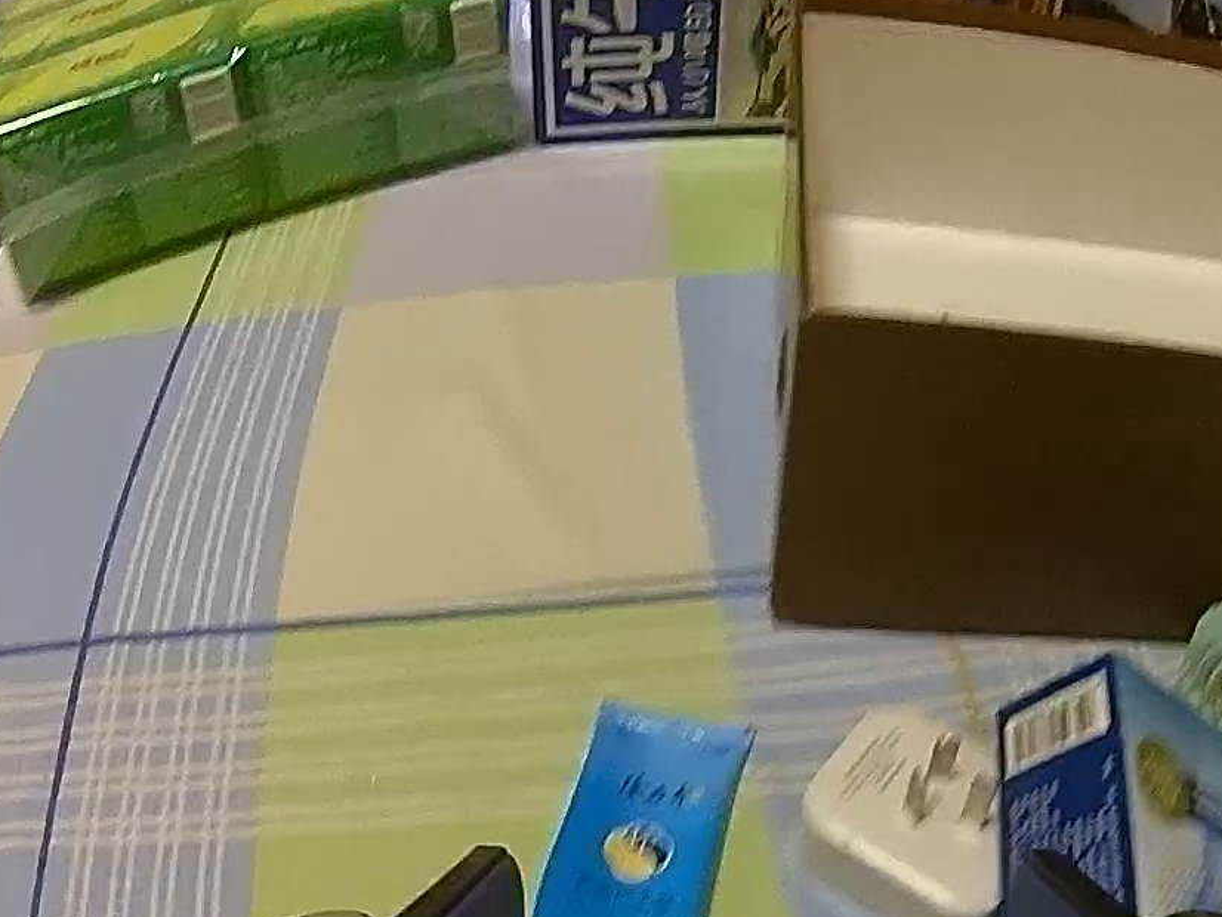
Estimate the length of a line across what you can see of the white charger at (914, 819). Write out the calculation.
Physical size ≈ 5.2 cm
Edge pixels: (869, 909), (958, 732)
Apparent size = √((958 - 869)² + (909 - 732)²) = 198 px
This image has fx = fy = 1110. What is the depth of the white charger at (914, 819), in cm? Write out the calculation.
Depth = focal length · physical size / apparent size = 1110 · 5.2 / 198 = 29.2 cm
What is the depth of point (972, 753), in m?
0.291
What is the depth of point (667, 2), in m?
0.480
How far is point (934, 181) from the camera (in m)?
0.481
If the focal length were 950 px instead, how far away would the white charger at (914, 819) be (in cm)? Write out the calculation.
Depth = focal length · physical size / apparent size = 950 · 5.2 / 198 = 24.9 cm
